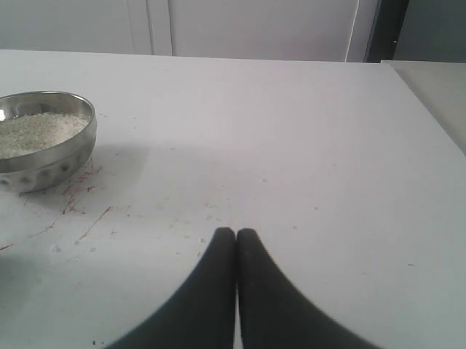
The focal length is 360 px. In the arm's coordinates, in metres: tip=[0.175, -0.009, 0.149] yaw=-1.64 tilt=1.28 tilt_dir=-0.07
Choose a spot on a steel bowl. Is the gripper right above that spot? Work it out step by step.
Steel bowl: at (52, 156)
Going straight down, the gripper lands: below the image
Offset right in the image ≈ -0.172 m
Offset up in the image ≈ 0.207 m
Image right, in the arm's axes = (cos(yaw), sin(yaw)) = (cos(-1.64), sin(-1.64)) = (-0.069, -0.998)
Image up, in the arm's axes = (-sin(yaw), cos(yaw)) = (0.998, -0.069)
Move = offset right × image right + offset up × image up = -0.172 × (-0.069, -0.998) + 0.207 × (0.998, -0.069) = (0.218, 0.157) m
Target = tip + move = (0.175, -0.009) + (0.218, 0.157) = (0.393, 0.148) m
Distance to move = √(0.218² + 0.157²) = 0.269 m
Lined up (within 0.02 m)? 0.269 ≥ 0.02, so no
